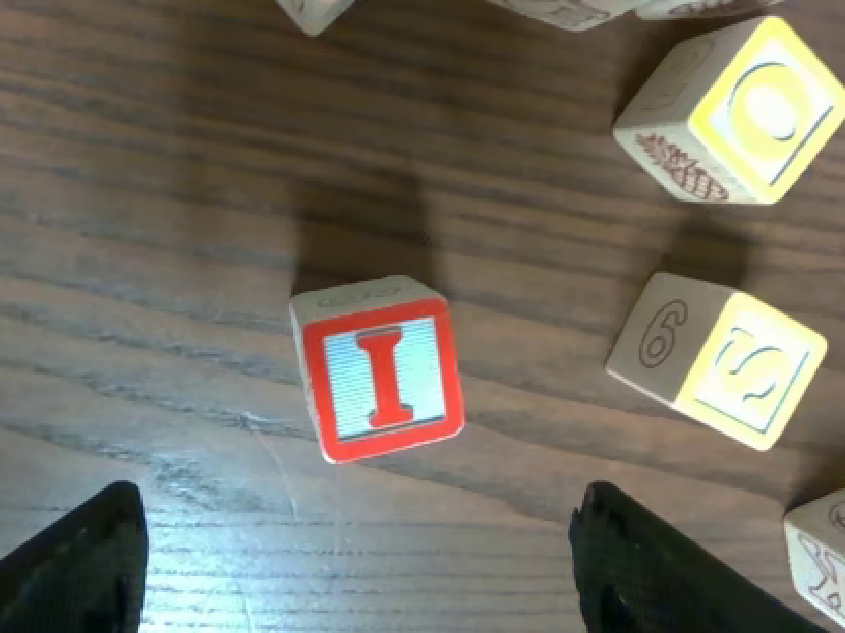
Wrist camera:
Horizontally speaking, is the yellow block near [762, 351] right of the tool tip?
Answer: yes
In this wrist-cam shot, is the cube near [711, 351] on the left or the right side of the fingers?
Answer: right
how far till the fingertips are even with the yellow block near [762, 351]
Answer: ~2 inches
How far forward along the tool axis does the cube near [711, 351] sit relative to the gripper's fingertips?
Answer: ~2 inches
